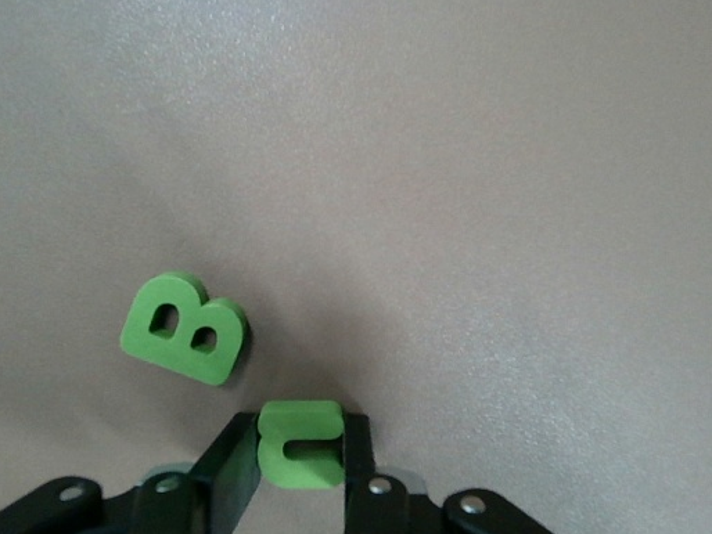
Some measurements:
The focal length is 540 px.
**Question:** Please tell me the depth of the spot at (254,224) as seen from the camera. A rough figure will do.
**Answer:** Around 15 centimetres.

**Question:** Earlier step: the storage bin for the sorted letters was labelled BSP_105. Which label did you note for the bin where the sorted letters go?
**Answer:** BSP_105

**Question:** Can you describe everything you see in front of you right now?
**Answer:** Two green, letter-like pieces are near a black gripper at the bottom of the view. One is shaped like a B and lies on a plain greyish surface, while the other sits between the gripper's fingers. The rest of the surface is empty, with a soft sheen of light on it.

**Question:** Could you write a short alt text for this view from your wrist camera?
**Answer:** A black robot gripper with a green piece between its fingers, next to a green letter B on a plain grey surface.

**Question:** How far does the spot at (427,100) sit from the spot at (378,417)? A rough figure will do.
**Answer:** That's roughly 9 centimetres.

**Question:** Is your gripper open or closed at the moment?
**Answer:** Partly closed, around a green piece

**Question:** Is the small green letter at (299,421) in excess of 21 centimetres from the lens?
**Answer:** no

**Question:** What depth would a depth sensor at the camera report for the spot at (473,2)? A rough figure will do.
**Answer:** Its depth is about 15 centimetres.

